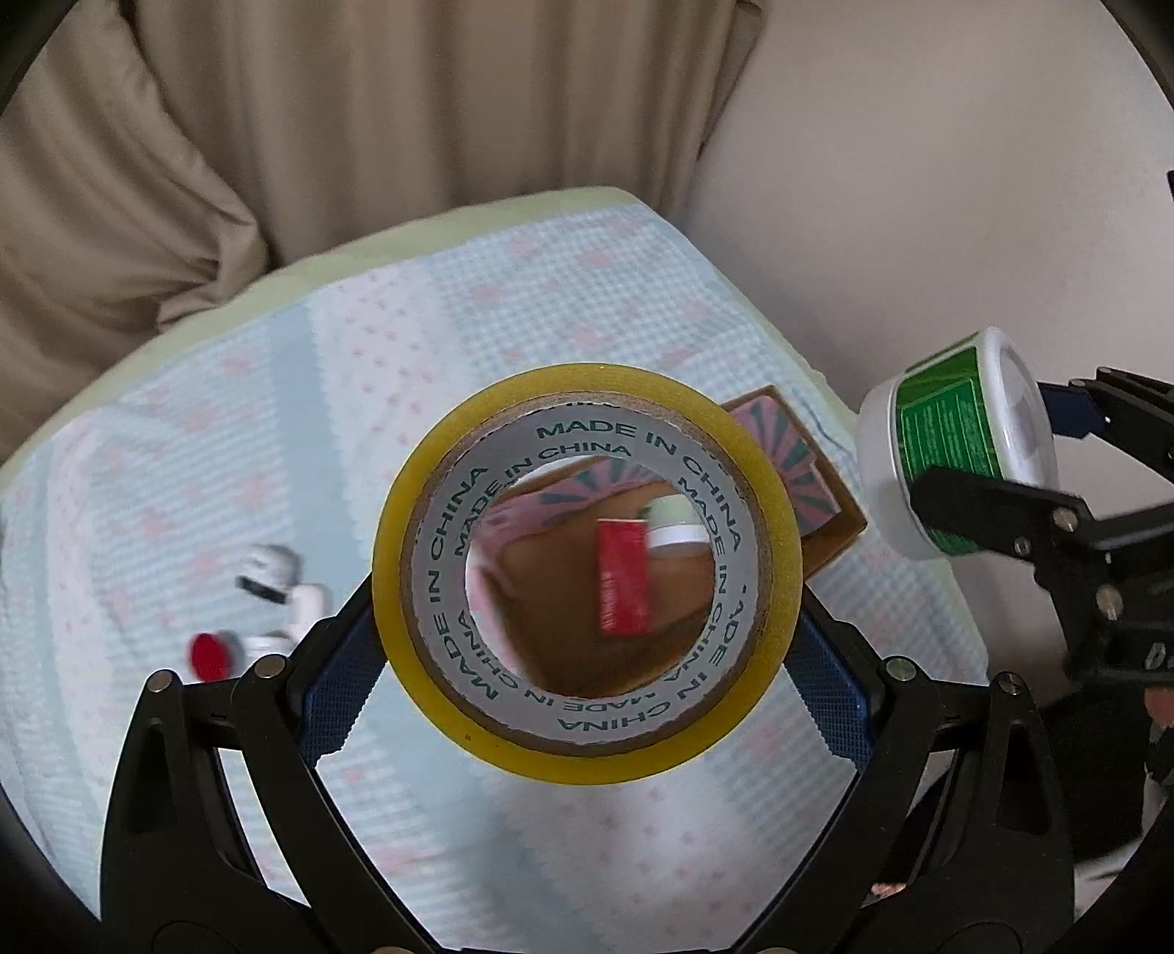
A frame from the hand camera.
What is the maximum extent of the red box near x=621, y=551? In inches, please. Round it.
approximately 4 inches
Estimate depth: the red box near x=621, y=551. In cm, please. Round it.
approximately 38 centimetres
